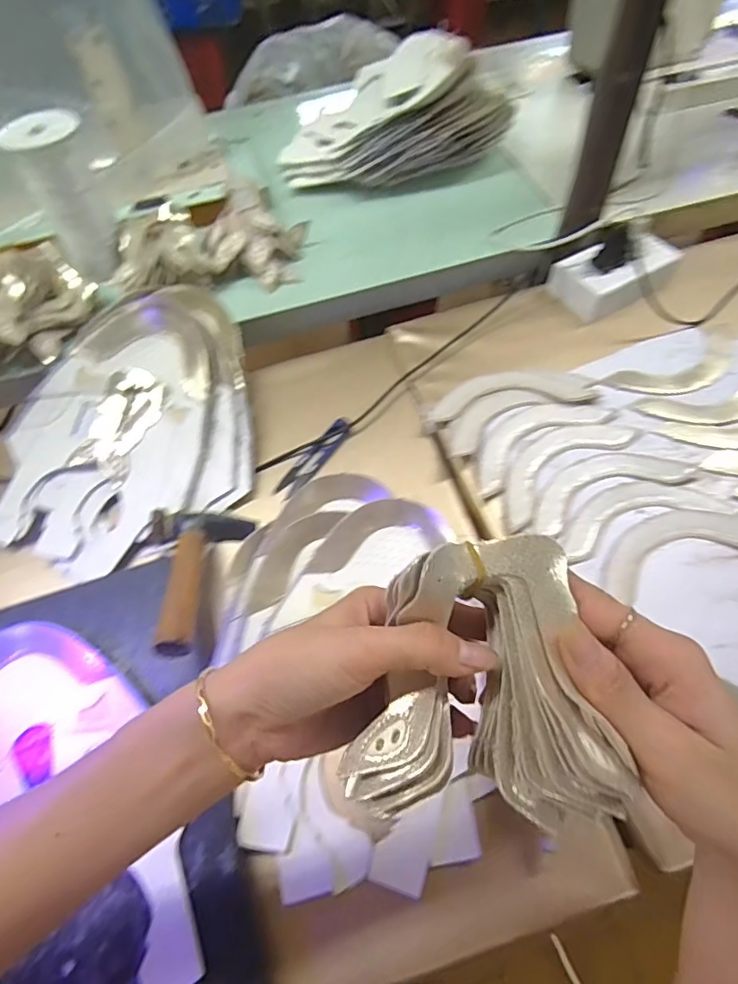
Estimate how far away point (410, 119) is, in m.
0.648
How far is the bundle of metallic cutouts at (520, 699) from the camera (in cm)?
21.8
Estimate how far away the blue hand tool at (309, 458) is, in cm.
51.2
